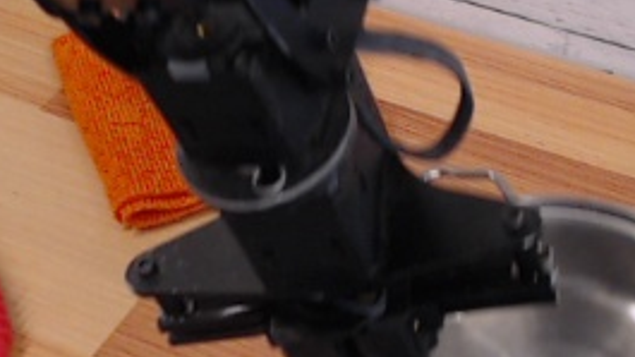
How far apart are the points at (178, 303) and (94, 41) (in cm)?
9.9
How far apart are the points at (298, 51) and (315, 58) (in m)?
0.008
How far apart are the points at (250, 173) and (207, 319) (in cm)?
7.3
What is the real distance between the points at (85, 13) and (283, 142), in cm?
4.7
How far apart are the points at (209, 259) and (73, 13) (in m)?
0.094
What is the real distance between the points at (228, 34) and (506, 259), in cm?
10.3
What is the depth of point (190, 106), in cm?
29.3
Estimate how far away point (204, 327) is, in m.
0.373
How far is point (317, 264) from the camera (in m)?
0.335
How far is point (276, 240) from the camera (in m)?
0.328
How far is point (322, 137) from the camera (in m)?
0.307
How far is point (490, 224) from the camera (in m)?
0.337
